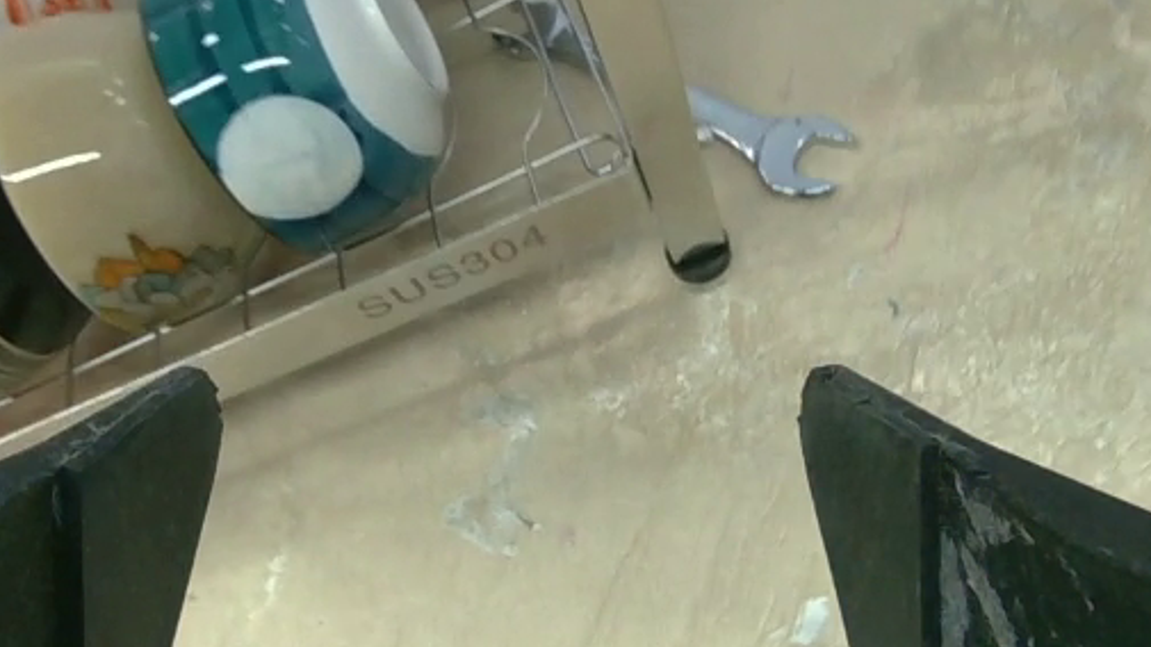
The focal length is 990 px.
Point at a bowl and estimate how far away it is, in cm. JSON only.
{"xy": [149, 240], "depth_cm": 31.3}
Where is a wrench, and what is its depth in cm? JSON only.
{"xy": [773, 142], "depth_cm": 37.0}
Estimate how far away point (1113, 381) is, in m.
0.30
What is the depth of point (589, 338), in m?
0.36
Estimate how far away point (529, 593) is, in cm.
33.0
